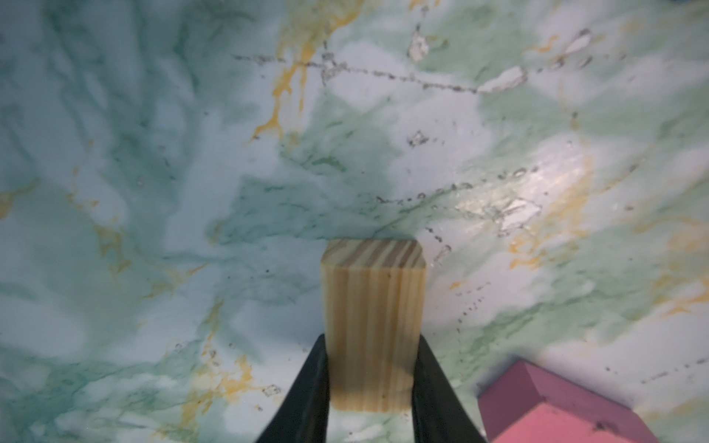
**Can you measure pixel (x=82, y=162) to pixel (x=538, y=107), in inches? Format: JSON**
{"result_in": 5.1}

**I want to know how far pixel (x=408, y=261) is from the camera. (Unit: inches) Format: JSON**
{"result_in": 2.8}

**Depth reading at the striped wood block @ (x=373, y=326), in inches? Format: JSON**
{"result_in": 2.9}

